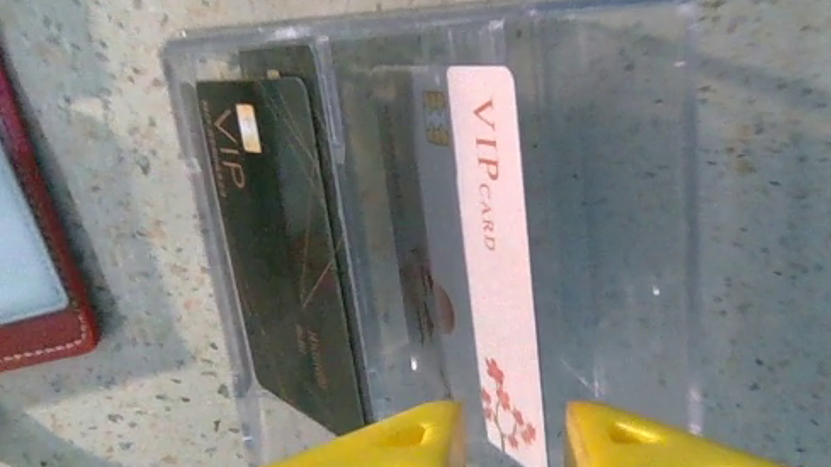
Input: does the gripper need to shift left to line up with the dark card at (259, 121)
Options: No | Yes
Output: Yes
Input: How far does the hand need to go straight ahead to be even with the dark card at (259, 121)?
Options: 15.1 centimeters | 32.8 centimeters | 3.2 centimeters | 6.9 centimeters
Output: 6.9 centimeters
